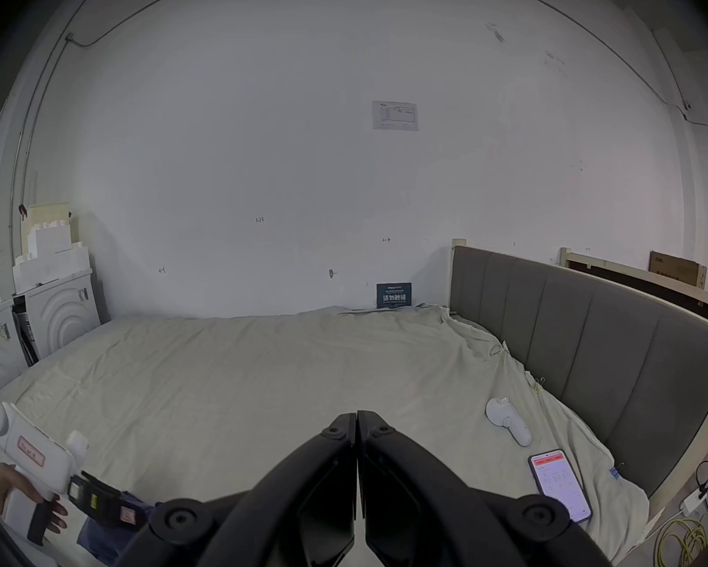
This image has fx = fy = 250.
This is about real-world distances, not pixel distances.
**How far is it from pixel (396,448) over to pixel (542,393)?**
58.3 cm.

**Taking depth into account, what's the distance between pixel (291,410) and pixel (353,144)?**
113.4 cm.

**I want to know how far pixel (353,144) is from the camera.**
110.9 cm.

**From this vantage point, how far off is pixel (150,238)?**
113.6 cm.

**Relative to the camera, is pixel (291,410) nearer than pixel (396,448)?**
No.

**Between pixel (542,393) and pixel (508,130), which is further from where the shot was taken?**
Pixel (508,130).

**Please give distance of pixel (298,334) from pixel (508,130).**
152.5 cm.

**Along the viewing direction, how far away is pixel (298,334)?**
93.4 cm.

